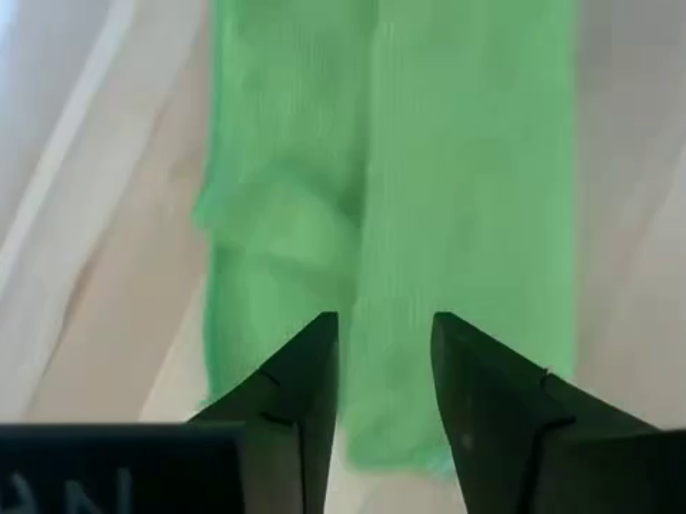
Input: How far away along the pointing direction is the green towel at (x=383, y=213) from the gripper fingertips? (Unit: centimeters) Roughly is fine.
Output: 7
